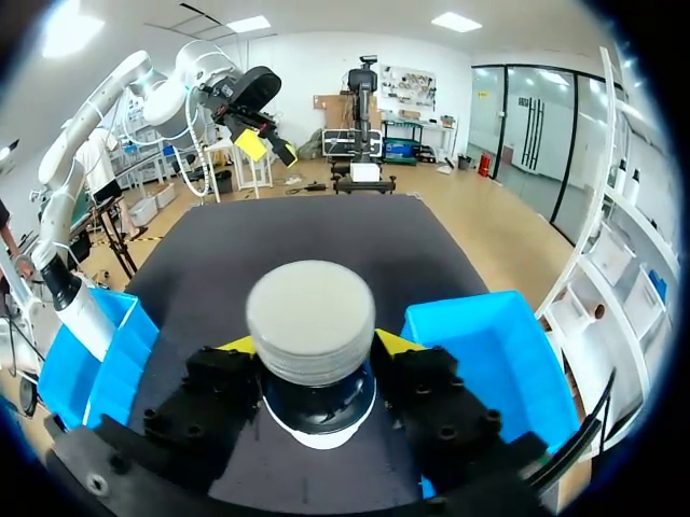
the point at (192, 101) depth (from camera) (centimetres): 28.9
can see the bottle: Yes
range to the point at (509, 183) (centimetres): 307.7
